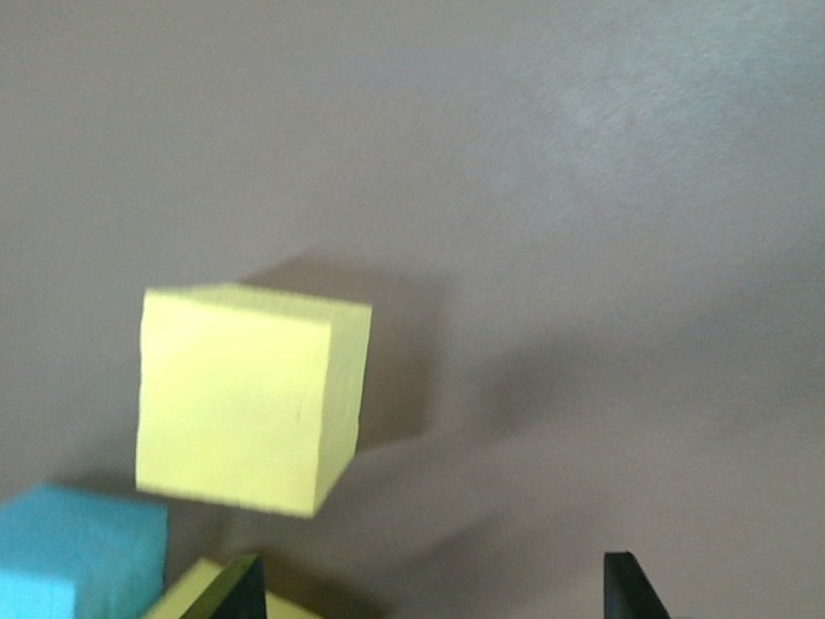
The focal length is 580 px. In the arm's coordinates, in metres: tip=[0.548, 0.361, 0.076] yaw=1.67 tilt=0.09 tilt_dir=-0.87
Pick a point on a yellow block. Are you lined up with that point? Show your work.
Yellow block: at (252, 372)
Going straight down, the gripper lands at: (459, 461)
Gap right in the image ≈ -0.059 m
Gap up in the image ≈ 0.050 m
Image right, in the arm's axes = (cos(yaw), sin(yaw)) = (cos(1.67), sin(1.67)) = (-0.099, 0.995)
Image up, in the arm's axes = (-sin(yaw), cos(yaw)) = (-0.995, -0.099)
Move = gap right · image right + gap up · image up = -0.059 · (-0.099, 0.995) + 0.050 · (-0.995, -0.099) = (-0.044, -0.064) m
Target = tip + move = (0.548, 0.361) + (-0.044, -0.064) = (0.504, 0.297) m
Length of the move = √((-0.044)² + (-0.064)²) = 0.078 m
Lined up (within 0.02 m)? 0.078 ≥ 0.02, so no
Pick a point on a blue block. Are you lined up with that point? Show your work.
Blue block: at (76, 554)
Going straight down, the gripper lands at: (459, 461)
Gap right in the image ≈ -0.138 m
Gap up in the image ≈ -0.021 m
Image right, in the arm's axes = (cos(yaw), sin(yaw)) = (cos(1.67), sin(1.67)) = (-0.099, 0.995)
Image up, in the arm's axes = (-sin(yaw), cos(yaw)) = (-0.995, -0.099)
Move = gap right · image right + gap up · image up = -0.138 · (-0.099, 0.995) + (-0.021) · (-0.995, -0.099) = (0.035, -0.135) m
Target = tip + move = (0.548, 0.361) + (0.035, -0.135) = (0.583, 0.226) m
Length of the move = √(0.035² + (-0.135)²) = 0.139 m
Lined up (within 0.02 m)? 0.139 ≥ 0.02, so no
